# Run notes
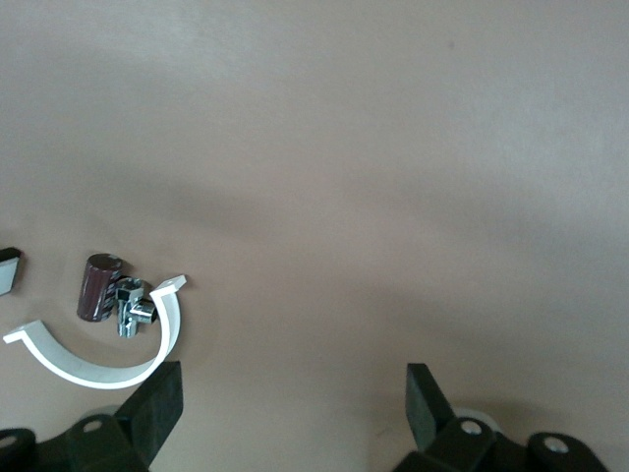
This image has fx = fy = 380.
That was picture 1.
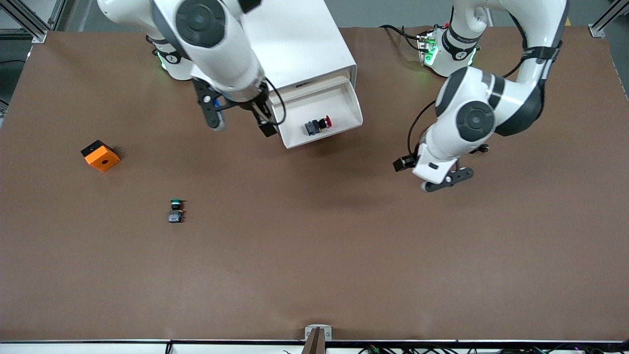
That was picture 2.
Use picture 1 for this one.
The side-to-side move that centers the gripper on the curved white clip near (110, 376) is 21.0 cm to the left.
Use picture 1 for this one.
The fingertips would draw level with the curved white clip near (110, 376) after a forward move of 22.7 cm.
